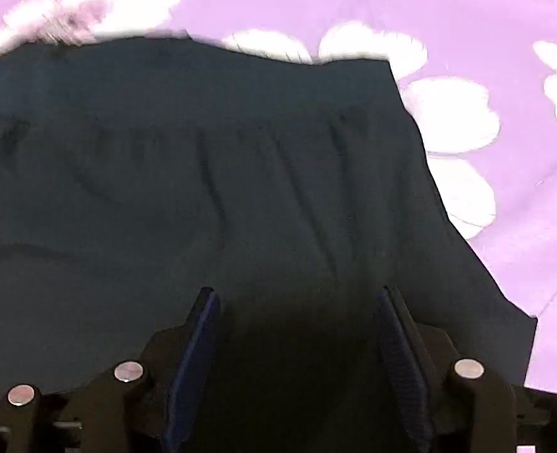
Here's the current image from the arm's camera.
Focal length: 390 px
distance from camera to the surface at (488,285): 168 mm.
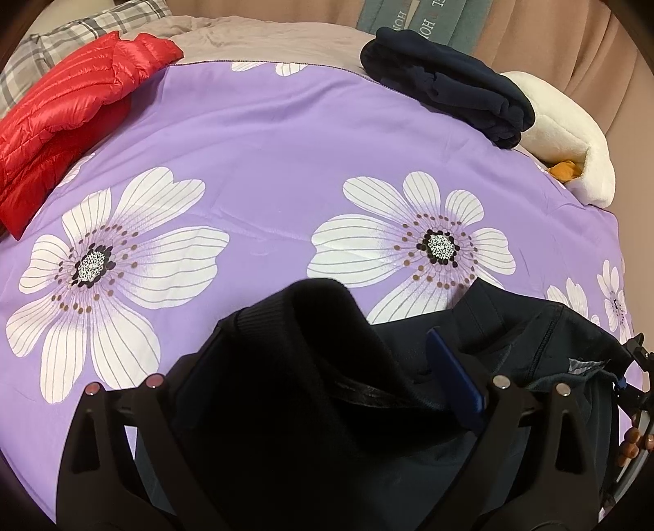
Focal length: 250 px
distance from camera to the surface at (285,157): 270 mm.
